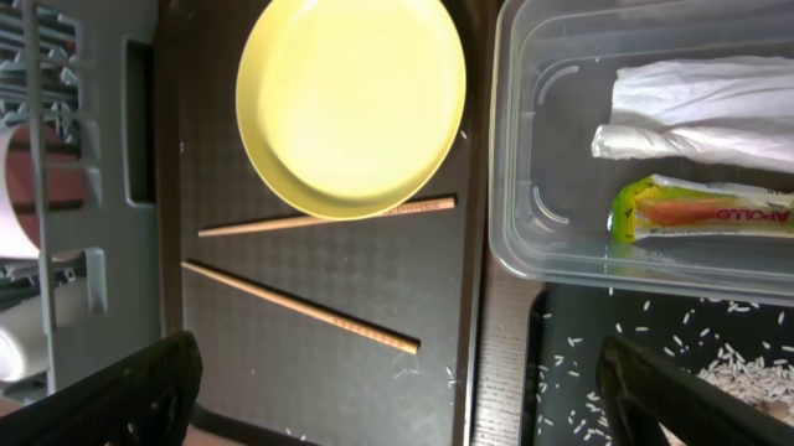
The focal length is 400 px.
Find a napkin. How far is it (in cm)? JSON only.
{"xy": [707, 113], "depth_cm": 22.3}
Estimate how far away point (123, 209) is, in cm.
36.0
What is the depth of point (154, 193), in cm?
38.5
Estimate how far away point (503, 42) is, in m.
0.264
